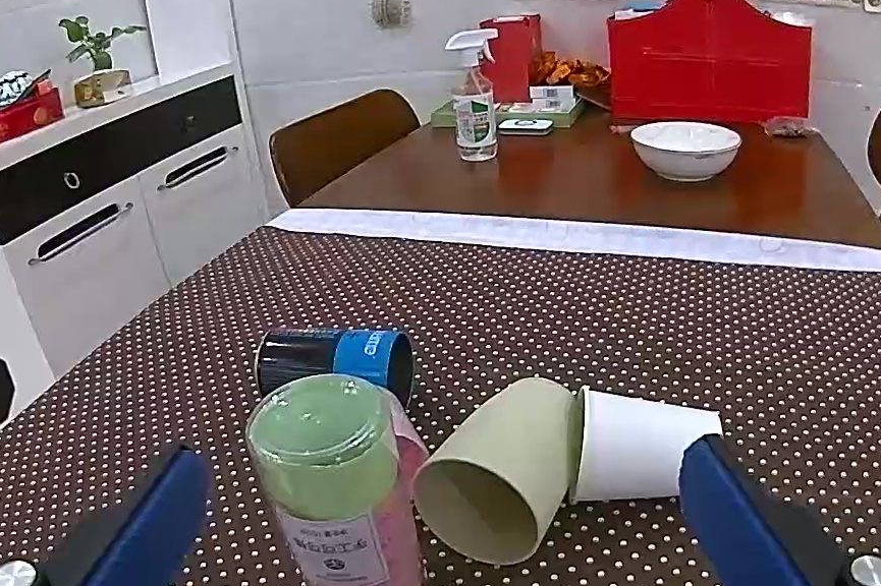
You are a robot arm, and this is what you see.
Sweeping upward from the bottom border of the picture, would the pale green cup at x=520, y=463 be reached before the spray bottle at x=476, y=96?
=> Yes
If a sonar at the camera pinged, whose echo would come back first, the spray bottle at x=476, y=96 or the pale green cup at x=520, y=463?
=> The pale green cup
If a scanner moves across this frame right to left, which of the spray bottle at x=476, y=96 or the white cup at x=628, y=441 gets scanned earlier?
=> The white cup
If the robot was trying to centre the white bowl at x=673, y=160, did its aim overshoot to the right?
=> No
